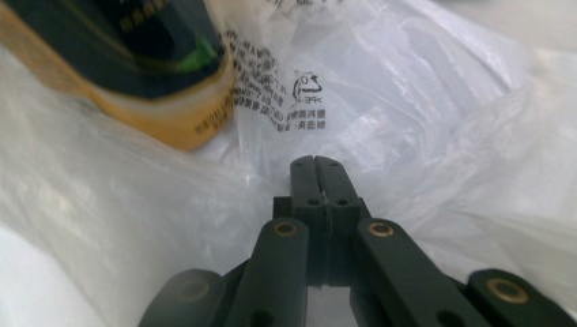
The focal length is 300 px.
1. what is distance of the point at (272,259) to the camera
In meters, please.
0.061
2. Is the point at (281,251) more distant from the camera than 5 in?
no
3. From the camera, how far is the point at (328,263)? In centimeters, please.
8.0
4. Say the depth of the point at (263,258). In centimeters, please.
6.2
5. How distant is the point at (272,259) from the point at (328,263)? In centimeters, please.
2.5
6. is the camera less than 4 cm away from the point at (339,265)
no
